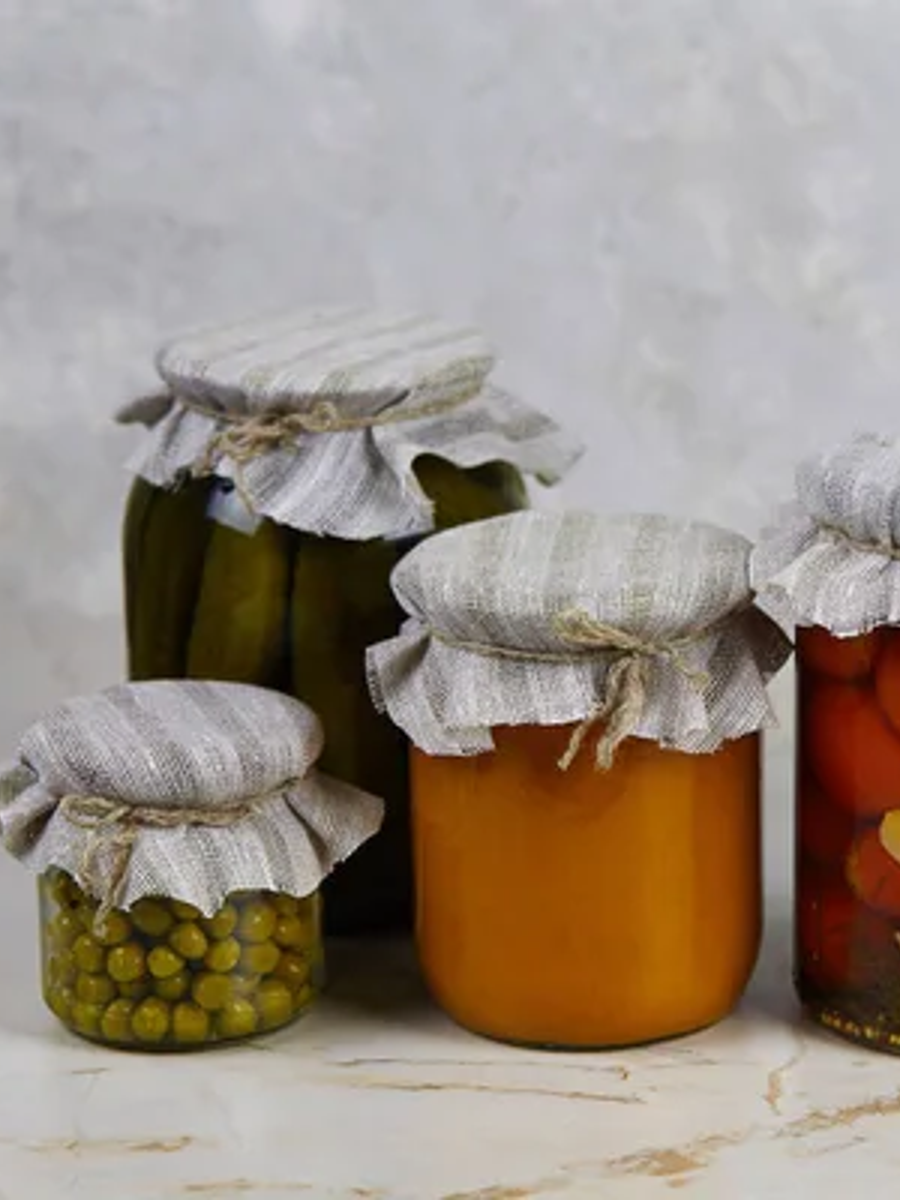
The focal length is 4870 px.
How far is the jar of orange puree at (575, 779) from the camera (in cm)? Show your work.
Edges: (575, 512), (575, 1049)
Actual span ≈ 14.7 cm
Apparent span = 1049 - 512 = 537 px
Depth = focal length × actual span / apparent span = 4870 × 14.7 / 537 = 133.3 cm
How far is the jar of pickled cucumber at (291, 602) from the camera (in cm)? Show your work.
Edges: (346, 312), (346, 932)
Actual span ≈ 17.9 cm
Apparent span = 932 - 312 = 620 px
Depth = focal length × actual span / apparent span = 4870 × 17.9 / 620 = 140.6 cm
